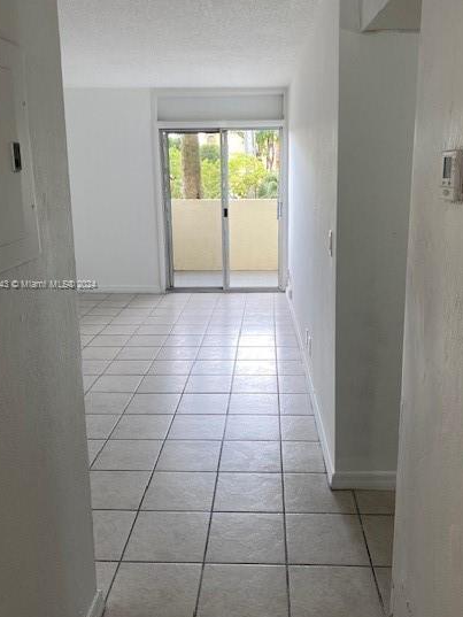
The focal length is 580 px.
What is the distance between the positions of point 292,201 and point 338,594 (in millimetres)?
4249

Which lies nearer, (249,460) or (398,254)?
(398,254)

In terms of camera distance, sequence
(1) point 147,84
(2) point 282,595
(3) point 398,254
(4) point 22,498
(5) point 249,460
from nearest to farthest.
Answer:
(4) point 22,498 < (2) point 282,595 < (3) point 398,254 < (5) point 249,460 < (1) point 147,84

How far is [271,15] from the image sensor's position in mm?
3176

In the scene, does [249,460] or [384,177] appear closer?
[384,177]

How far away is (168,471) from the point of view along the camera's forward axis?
116 inches

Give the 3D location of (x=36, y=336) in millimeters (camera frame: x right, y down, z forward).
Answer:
(-499, 70, 1481)

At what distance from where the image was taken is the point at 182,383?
13.5 feet

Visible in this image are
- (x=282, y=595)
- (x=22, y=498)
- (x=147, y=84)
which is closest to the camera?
(x=22, y=498)

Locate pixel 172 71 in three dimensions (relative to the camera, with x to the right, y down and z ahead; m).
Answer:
(-0.54, -2.16, 5.18)

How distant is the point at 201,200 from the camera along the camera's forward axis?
6.97 m

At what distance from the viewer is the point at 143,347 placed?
4.96 m

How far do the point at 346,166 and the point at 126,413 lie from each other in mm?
2105

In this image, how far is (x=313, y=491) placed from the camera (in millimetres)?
2731

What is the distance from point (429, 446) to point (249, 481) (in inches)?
58.7

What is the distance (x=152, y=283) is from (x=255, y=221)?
5.17 feet

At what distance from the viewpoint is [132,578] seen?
220 cm

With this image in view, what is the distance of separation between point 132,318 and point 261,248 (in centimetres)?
237

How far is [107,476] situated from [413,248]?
201cm

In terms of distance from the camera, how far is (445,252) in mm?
1311

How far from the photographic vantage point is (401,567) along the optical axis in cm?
177

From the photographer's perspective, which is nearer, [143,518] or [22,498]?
[22,498]

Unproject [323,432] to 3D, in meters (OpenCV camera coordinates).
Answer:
(0.49, 0.67, 3.11)
